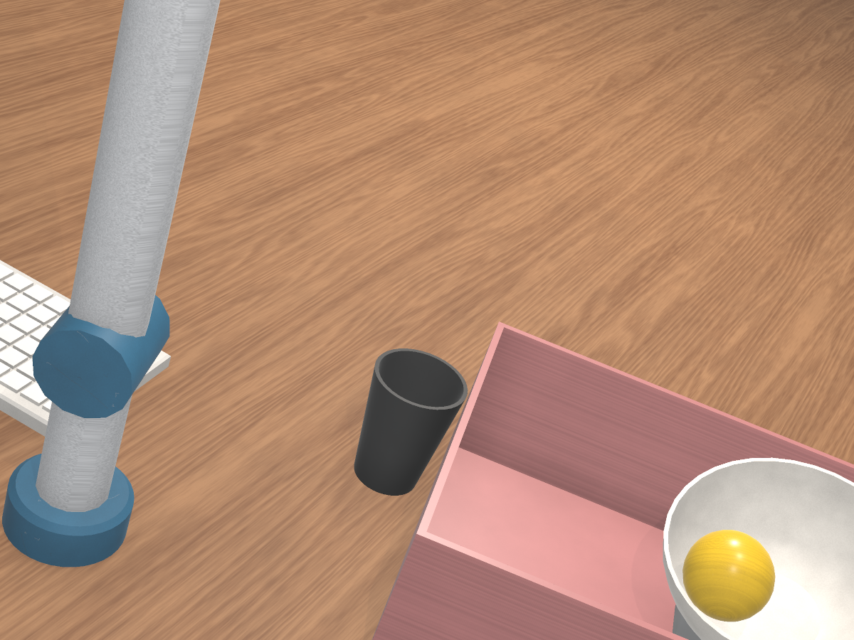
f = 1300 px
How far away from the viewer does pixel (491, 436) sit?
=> 101.1 centimetres
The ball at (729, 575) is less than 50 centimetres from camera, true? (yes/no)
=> no
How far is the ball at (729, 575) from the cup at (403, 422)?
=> 24.7 centimetres
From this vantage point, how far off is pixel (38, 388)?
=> 90.6 centimetres
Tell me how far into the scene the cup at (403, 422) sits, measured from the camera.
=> 90.8 centimetres
